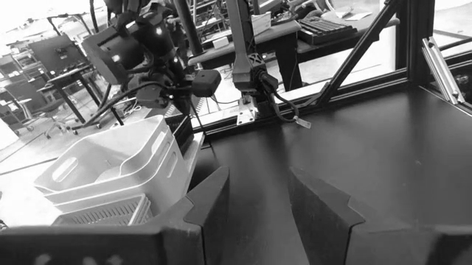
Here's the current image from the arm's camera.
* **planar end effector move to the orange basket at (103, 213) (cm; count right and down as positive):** (-20.9, 17.4)
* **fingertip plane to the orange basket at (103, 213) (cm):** 19.1
